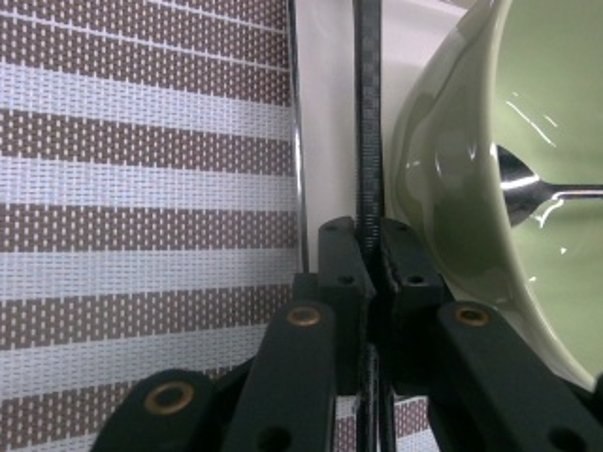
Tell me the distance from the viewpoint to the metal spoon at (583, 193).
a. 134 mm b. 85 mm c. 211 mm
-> a
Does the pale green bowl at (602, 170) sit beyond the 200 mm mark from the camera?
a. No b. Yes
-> a
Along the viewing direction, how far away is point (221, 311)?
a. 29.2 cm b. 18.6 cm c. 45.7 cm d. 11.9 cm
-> d
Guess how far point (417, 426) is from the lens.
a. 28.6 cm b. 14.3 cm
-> b
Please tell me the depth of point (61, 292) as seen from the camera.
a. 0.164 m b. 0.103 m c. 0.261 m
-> b
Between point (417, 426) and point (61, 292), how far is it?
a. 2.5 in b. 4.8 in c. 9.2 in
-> b
